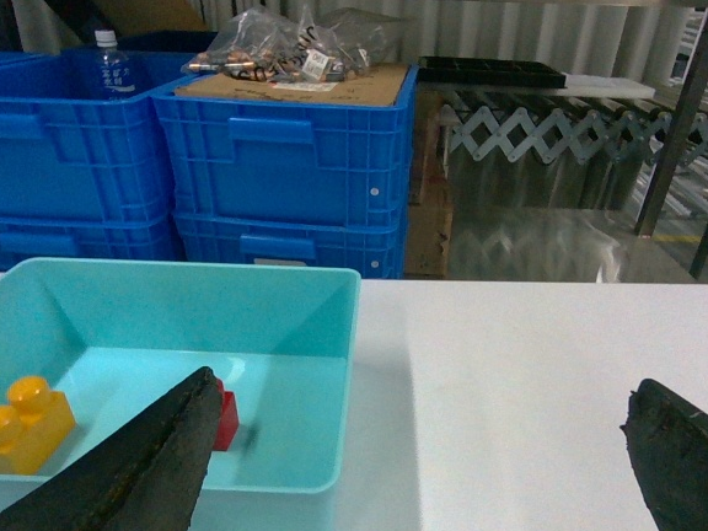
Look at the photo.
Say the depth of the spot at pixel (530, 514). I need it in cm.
35.1 centimetres.
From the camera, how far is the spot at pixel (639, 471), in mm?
94 millimetres.
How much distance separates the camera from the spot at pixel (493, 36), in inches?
76.2 inches.
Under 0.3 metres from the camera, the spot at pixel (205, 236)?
No.
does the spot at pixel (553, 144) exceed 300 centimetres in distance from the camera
No.
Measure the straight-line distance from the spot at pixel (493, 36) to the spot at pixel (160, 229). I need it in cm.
171.1 centimetres.
